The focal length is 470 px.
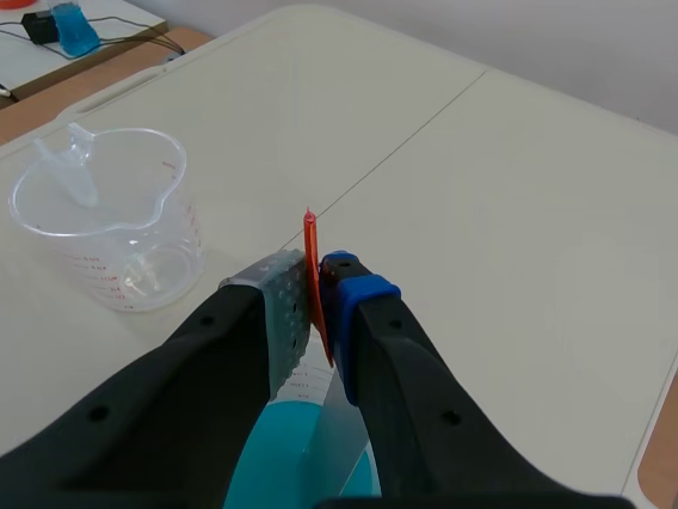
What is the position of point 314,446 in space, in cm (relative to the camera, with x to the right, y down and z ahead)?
(-1.2, 9.4, 22.9)

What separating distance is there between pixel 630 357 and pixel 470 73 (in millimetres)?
331

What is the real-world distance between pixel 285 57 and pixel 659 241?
15.87 inches

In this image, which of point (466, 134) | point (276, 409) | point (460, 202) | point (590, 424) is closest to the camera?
point (276, 409)

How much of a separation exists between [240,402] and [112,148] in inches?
10.12

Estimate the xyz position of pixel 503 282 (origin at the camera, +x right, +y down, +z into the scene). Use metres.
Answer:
(0.116, 0.020, 0.324)

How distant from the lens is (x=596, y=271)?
0.328 meters

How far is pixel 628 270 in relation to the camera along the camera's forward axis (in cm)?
32.8

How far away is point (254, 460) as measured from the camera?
228mm

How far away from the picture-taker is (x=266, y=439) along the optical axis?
233mm

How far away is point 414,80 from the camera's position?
0.482 m

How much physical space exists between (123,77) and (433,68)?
26.02 inches

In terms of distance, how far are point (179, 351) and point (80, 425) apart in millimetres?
19

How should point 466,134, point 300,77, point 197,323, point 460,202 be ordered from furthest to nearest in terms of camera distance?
point 300,77 > point 466,134 > point 460,202 > point 197,323

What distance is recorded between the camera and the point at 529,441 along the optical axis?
256mm

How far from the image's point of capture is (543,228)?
354mm

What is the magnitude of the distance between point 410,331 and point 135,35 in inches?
42.62

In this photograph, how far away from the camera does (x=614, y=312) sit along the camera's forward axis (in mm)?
306

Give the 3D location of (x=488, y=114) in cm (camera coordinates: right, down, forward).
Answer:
(14.4, -13.5, 44.4)

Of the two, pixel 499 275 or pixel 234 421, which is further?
pixel 499 275

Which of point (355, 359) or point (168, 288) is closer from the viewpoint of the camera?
point (355, 359)

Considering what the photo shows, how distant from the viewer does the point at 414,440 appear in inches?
2.46

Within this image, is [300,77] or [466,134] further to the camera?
[300,77]
